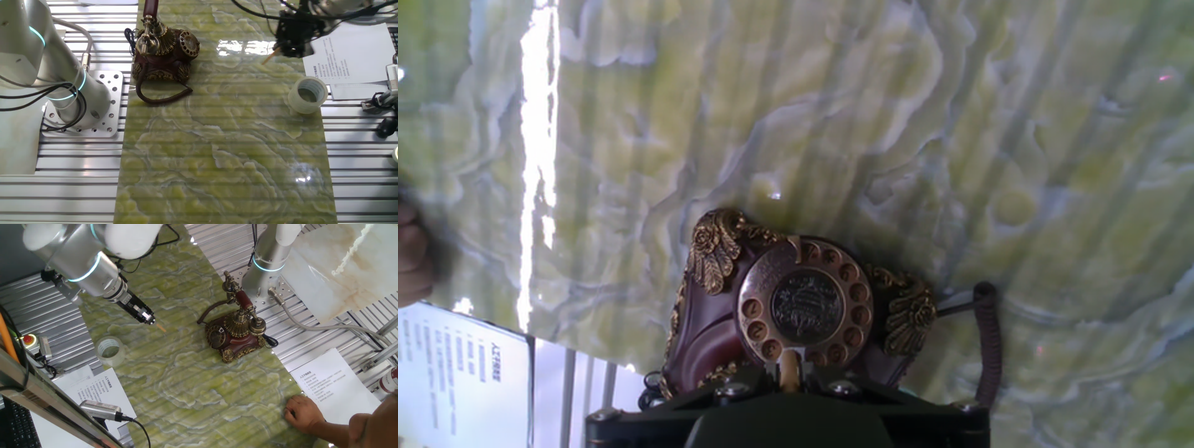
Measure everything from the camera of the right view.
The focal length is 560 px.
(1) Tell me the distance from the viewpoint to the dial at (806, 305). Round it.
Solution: Looks like 34 centimeters.
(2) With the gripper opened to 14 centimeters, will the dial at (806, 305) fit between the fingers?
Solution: yep
